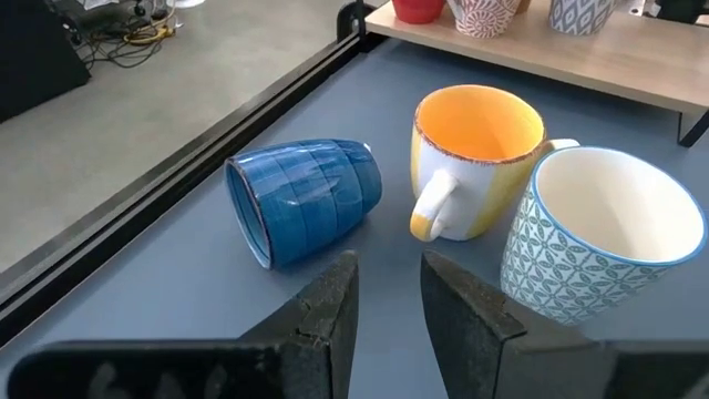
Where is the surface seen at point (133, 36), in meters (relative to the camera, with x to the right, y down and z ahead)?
(-1.669, -1.244, 2.642)

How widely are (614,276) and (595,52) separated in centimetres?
35.3

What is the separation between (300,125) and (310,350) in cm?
37.8

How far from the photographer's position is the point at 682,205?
7.52 inches

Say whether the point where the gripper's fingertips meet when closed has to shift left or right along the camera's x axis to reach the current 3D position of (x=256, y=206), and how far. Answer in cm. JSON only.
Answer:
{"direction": "left", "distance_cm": 7.2}

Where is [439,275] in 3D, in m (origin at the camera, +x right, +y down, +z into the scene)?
(0.020, 0.017, 0.086)

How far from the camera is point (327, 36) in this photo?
2.551 m

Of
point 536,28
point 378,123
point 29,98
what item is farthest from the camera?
point 29,98

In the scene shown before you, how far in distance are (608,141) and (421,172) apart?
0.258 m

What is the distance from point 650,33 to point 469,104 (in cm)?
35.4

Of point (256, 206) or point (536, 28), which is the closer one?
point (256, 206)

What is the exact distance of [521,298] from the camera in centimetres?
23.9

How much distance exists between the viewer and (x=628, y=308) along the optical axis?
0.837 ft

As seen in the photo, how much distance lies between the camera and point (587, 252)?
0.173m

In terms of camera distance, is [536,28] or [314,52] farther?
[314,52]

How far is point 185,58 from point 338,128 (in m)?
2.479

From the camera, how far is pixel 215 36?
260.7 centimetres

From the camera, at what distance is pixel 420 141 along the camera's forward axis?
0.239 metres

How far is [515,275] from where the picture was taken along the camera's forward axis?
0.233m

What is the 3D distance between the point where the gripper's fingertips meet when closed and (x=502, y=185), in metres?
0.150

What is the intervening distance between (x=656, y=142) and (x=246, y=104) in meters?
1.967

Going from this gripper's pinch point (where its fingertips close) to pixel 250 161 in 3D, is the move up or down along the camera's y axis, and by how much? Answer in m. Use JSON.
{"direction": "up", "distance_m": 0.046}

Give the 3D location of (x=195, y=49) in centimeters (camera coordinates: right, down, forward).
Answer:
(-113.3, -107.5, 248.8)

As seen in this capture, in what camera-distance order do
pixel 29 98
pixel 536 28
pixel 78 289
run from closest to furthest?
pixel 78 289
pixel 536 28
pixel 29 98

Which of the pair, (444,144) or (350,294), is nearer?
(350,294)

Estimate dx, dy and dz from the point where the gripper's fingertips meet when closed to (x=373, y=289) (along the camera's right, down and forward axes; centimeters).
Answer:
(0.2, 4.6, 16.2)

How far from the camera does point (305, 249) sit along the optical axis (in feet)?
0.824
